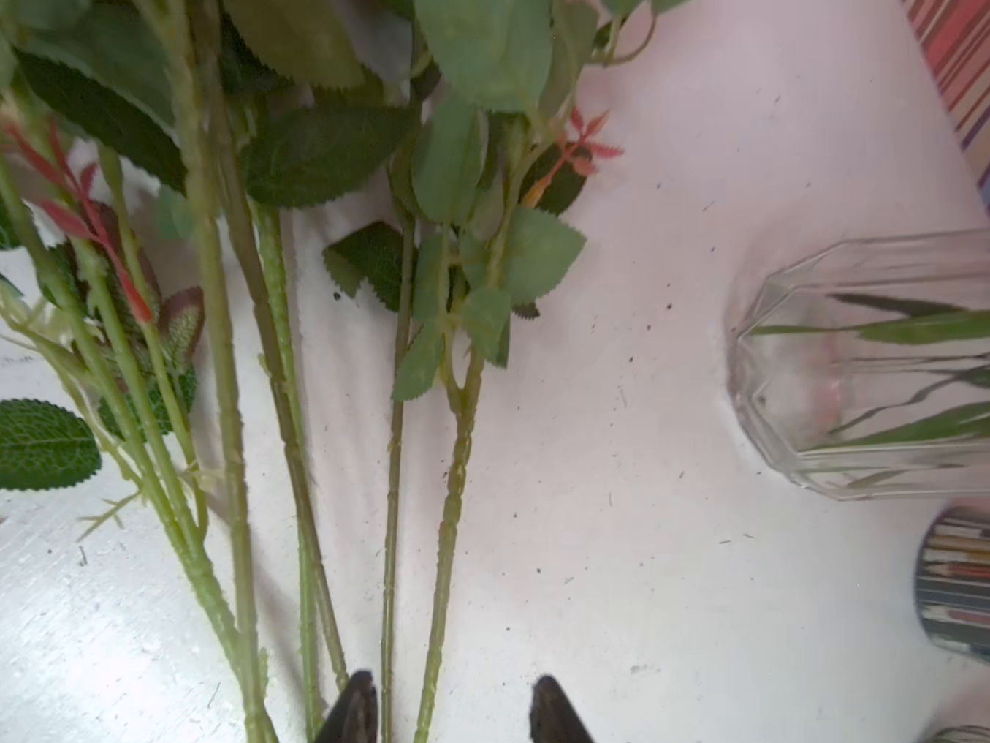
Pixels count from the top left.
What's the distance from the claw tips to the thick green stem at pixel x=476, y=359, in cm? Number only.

9.0

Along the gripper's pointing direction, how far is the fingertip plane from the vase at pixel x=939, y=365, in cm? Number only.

10.6

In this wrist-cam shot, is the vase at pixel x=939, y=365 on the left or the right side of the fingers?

right

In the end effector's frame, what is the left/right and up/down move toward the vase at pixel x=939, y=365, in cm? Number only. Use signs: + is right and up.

[17.9, 2.5]

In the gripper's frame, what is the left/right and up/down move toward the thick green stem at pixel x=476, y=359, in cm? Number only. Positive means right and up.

[0.9, 3.6]

